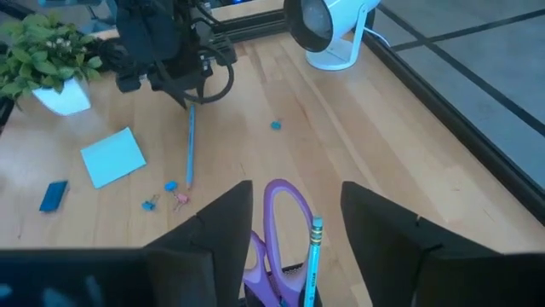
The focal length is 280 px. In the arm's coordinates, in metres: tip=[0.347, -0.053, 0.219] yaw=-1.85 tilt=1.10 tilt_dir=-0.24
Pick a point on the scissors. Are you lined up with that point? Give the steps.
Scissors: pixel (278, 294)
Going straight down, the gripper lands at: (299, 292)
Gap right in the image ~ -0.016 m
Gap up in the image ~ 0.001 m
Image right, in the arm's axes = (cos(yaw), sin(yaw)) = (cos(-1.85), sin(-1.85)) = (-0.276, -0.961)
Image up, in the arm's axes = (-sin(yaw), cos(yaw)) = (0.961, -0.276)
Move = gap right * image right + gap up * image up = -0.016 * (-0.276, -0.961) + 0.001 * (0.961, -0.276) = (0.005, 0.015) m
Target = tip + move = (0.347, -0.053) + (0.005, 0.015) = (0.352, -0.038) m
Distance to move = sqrt(0.005**2 + 0.015**2) = 0.016 m
Lined up (within 0.02 m)? 0.016 < 0.02, so yes
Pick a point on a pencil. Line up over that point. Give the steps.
Pencil: pixel (192, 118)
Going straight down, the gripper lands at: (299, 292)
Gap right in the image ~ -0.166 m
Gap up in the image ~ 0.302 m
Image right, in the arm's axes = (cos(yaw), sin(yaw)) = (cos(-1.85), sin(-1.85)) = (-0.276, -0.961)
Image up, in the arm's axes = (-sin(yaw), cos(yaw)) = (0.961, -0.276)
Move = gap right * image right + gap up * image up = -0.166 * (-0.276, -0.961) + 0.302 * (0.961, -0.276) = (0.336, 0.076) m
Target = tip + move = (0.347, -0.053) + (0.336, 0.076) = (0.683, 0.023) m
Distance to move = sqrt(0.336**2 + 0.076**2) = 0.344 m
Already lined up (within 0.02 m)? 0.344 >= 0.02, so no
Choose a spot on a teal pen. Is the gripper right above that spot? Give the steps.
Teal pen: pixel (317, 229)
Going straight down, the gripper lands at: (299, 292)
Gap right in the image ~ 0.015 m
Gap up in the image ~ 0.031 m
Image right, in the arm's axes = (cos(yaw), sin(yaw)) = (cos(-1.85), sin(-1.85)) = (-0.276, -0.961)
Image up, in the arm's axes = (-sin(yaw), cos(yaw)) = (0.961, -0.276)
Move = gap right * image right + gap up * image up = 0.015 * (-0.276, -0.961) + 0.031 * (0.961, -0.276) = (0.026, -0.023) m
Target = tip + move = (0.347, -0.053) + (0.026, -0.023) = (0.373, -0.076) m
Distance to move = sqrt(0.026**2 + (-0.023)**2) = 0.035 m
Lined up (within 0.02 m)? 0.035 >= 0.02, so no
